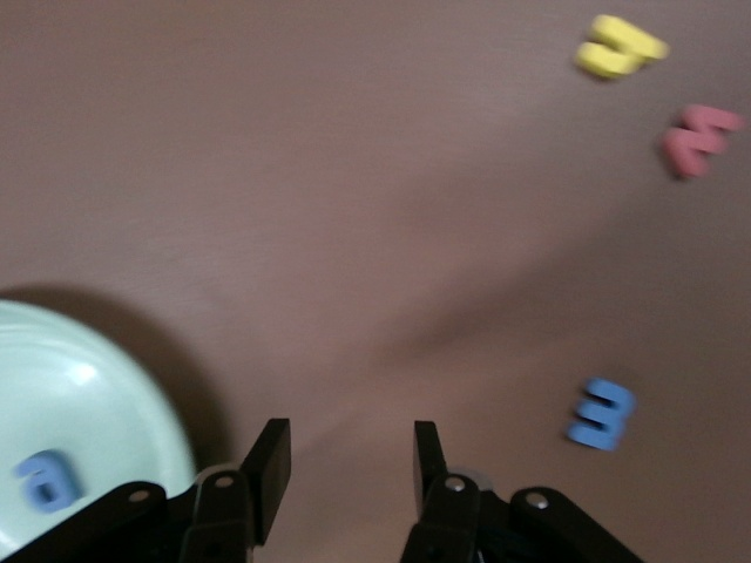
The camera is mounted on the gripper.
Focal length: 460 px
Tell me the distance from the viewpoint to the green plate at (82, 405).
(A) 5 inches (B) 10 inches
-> (B)
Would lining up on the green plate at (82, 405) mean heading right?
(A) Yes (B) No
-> (B)
